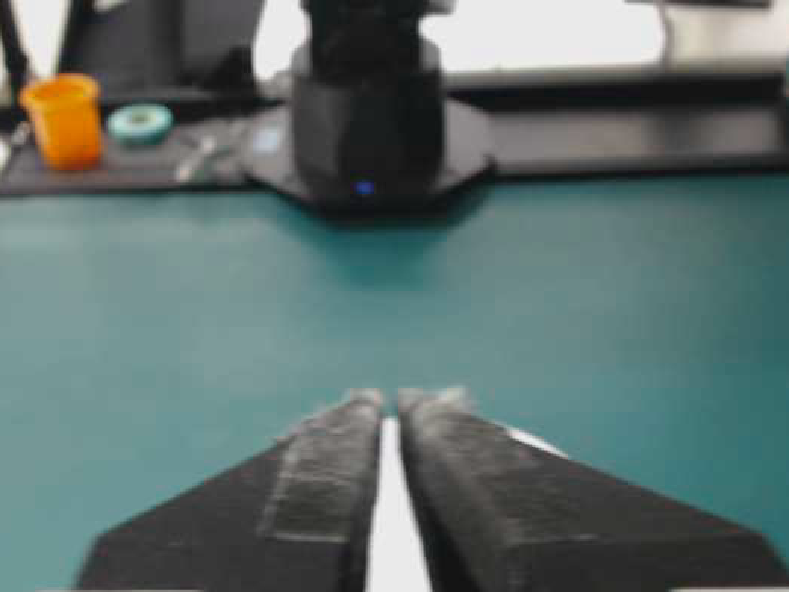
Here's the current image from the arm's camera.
Please work out how wide the orange cup is. (Unit: inches) Format: JSON
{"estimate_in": 2.1}
Estimate the actual length of the orange cup. (Unit: inches) Format: JSON
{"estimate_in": 3.3}
